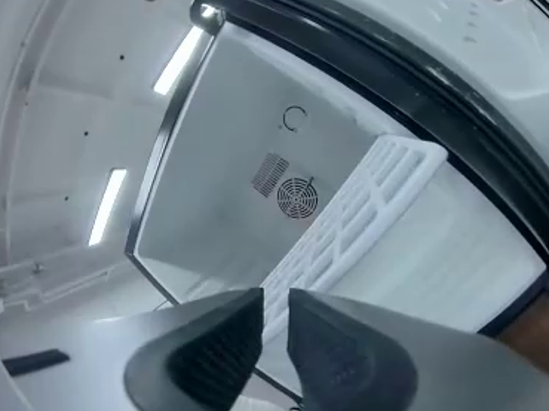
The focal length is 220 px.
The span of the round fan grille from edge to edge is 8.3 centimetres.
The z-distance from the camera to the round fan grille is 43.2 centimetres.
